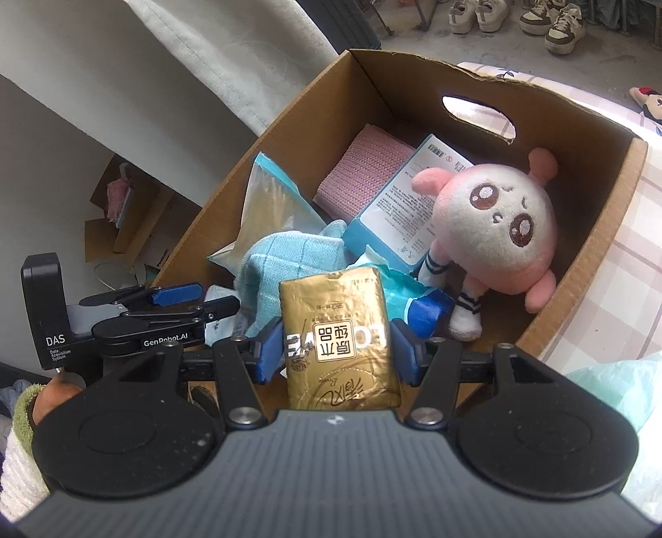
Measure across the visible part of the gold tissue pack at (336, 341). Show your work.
True span ≈ 4.2 cm
Opposite edges: (285, 346), (389, 336)
Span in pixels = √((389 - 285)² + (346 - 336)²) = 104 px
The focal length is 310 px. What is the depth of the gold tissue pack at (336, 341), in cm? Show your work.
Depth = focal length · true span / span in pixels = 310 · 4.2 / 104 = 12.5 cm
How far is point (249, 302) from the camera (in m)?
0.27
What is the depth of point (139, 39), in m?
0.41
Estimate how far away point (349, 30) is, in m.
0.81
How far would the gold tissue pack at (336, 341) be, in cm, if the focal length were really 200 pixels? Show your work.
Depth = focal length · true span / span in pixels = 200 · 4.2 / 104 = 8.1 cm
